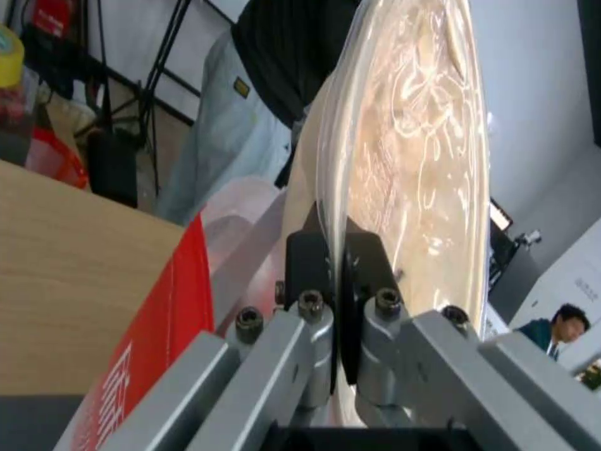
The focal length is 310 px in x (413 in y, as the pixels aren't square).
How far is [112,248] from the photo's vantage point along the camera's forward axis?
46.5 cm

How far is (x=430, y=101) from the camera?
0.186 metres

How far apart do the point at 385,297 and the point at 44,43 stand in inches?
89.56

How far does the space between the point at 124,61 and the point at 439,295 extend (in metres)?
2.752

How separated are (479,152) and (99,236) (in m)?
0.497

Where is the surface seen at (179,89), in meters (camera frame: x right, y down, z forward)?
(-0.961, -0.810, 2.432)

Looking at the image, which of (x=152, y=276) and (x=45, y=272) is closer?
(x=45, y=272)

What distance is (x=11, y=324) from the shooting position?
32.2cm

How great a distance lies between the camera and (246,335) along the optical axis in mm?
93

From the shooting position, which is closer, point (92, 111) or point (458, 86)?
point (458, 86)

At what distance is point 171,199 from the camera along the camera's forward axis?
3.892 feet

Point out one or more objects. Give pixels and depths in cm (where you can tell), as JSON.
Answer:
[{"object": "takeout bag", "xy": [155, 353]}, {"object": "beige bowl", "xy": [408, 138], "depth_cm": 18.4}]

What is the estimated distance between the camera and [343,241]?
0.122 m

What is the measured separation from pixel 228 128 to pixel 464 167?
2.865 ft

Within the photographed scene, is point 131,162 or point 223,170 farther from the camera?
point 131,162

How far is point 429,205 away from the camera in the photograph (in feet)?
0.619

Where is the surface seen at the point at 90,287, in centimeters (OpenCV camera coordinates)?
(-28.0, 6.2, 40.4)

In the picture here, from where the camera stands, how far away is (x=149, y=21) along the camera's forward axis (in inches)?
89.55
